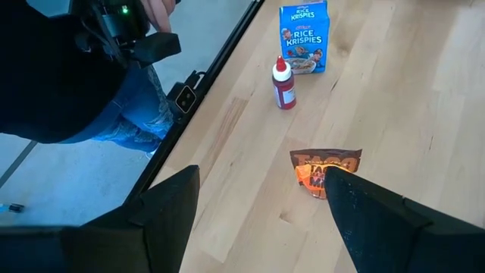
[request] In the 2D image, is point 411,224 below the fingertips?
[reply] Yes.
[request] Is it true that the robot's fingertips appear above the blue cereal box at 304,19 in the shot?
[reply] No.
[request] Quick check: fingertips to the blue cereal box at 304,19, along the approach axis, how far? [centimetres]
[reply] 31.0 cm.
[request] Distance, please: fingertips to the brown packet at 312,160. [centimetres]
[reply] 20.5 cm.
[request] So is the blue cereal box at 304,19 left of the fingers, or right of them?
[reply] Right.
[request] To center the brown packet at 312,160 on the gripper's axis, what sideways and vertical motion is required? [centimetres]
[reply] 7.6 cm right, 7.8 cm down.
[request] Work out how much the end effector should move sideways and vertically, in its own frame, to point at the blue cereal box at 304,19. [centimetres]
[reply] 8.3 cm right, 8.9 cm up.
